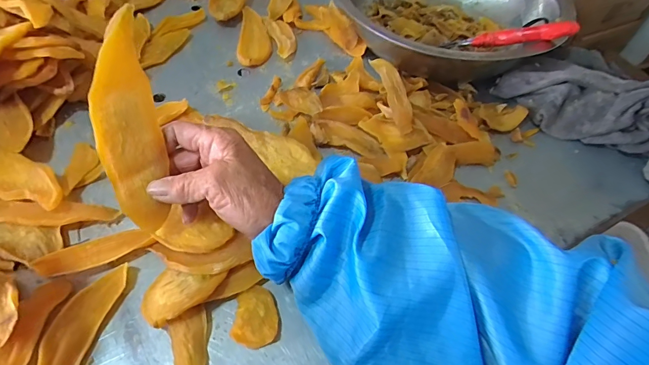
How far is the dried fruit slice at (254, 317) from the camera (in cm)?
29.8
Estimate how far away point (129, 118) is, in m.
0.262
